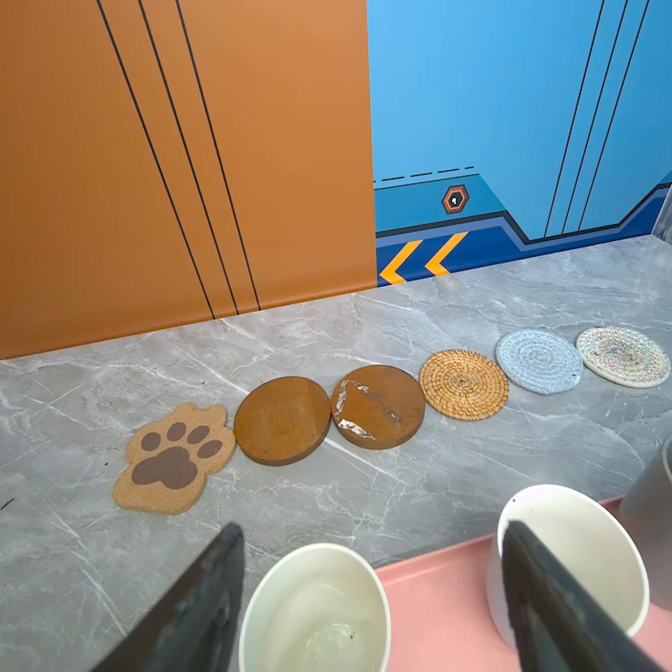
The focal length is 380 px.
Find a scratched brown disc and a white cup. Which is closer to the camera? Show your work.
Scratched brown disc: pixel (378, 400), depth ≈ 43.8 cm
White cup: pixel (587, 540), depth ≈ 25.5 cm
Compare the depths: 25.5 < 43.8
Answer: white cup
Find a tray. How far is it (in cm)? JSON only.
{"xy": [445, 635], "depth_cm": 28.3}
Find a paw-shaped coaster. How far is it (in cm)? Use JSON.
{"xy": [180, 449], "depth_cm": 40.6}
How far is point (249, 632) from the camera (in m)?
0.21
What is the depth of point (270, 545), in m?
0.34
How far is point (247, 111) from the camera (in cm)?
46.2
